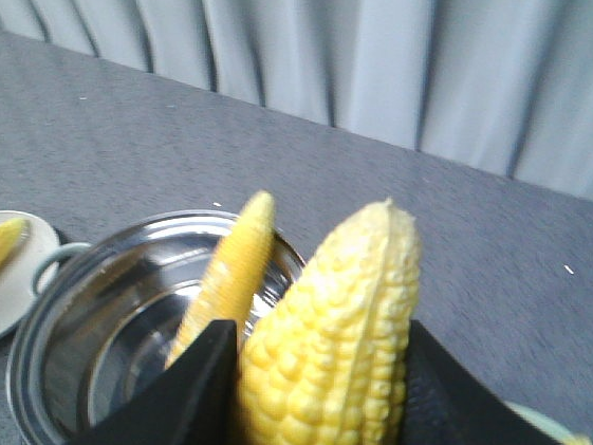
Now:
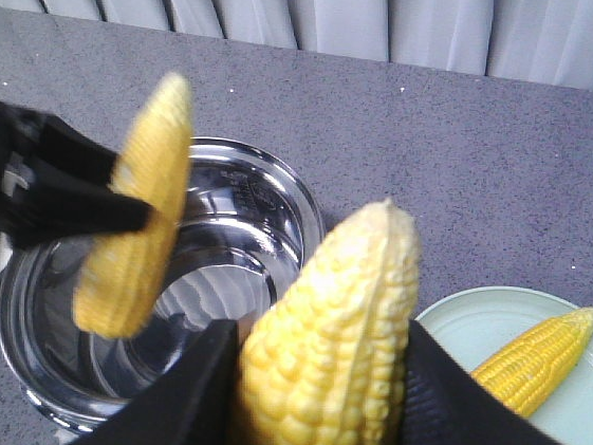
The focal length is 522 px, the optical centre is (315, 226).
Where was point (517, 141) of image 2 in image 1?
[531, 248]
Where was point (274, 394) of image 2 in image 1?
moved
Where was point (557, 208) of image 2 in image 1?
[563, 325]
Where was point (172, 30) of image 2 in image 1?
[215, 90]
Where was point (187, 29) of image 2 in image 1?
[229, 91]
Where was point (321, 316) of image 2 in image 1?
moved
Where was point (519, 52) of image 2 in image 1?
[542, 160]
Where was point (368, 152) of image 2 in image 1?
hidden
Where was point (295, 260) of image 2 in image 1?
hidden
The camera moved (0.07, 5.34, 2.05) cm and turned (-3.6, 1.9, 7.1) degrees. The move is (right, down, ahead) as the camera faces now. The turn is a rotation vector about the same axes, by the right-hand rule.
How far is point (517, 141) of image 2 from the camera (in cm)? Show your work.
Match in image 1: (531, 248)
Lens distortion: small
With the camera's turn undone = (531, 248) rotated by (3.6, -1.9, -7.1) degrees = (510, 190)
Disparity in y = 190 - 141 = 49 px
Pixels from centre = 190 - 226 = -36 px
Depth = (focal length * move down - pixels from centre * move ahead) / disparity = (522 * 5.34 - (-36) * 2.05) / 49 = (2787.48 - (-73.8)) / 49 = 2861.28 / 49 = 58.4 cm
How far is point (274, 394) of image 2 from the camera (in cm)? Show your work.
Match in image 1: it moved, so can't triangulate
Depth: about 9.9 cm
